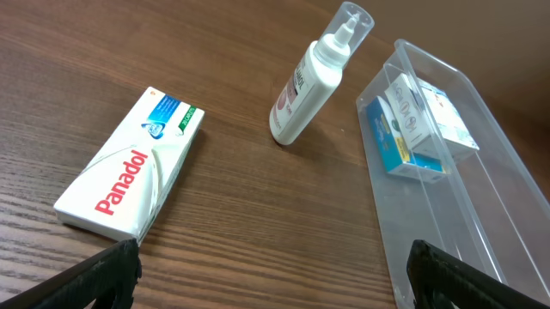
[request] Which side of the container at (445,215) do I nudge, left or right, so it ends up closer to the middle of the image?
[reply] Right
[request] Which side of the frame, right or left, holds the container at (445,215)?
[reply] Right
